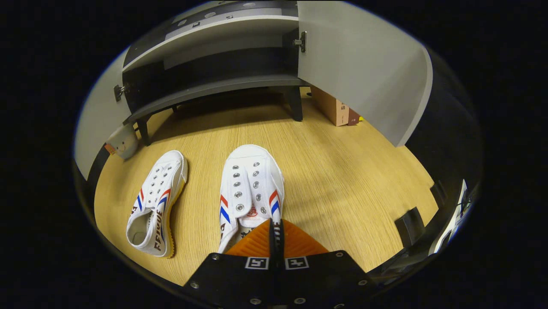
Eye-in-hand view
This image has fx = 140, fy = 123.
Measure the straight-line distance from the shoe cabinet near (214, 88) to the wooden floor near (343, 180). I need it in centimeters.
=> 28.9 cm
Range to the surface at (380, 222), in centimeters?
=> 13.2 cm
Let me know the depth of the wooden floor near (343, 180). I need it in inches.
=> 7.6 in
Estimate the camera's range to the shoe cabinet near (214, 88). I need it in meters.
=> 0.205 m
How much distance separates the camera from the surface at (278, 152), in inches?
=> 9.5 in
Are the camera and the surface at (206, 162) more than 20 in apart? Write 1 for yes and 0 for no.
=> 0
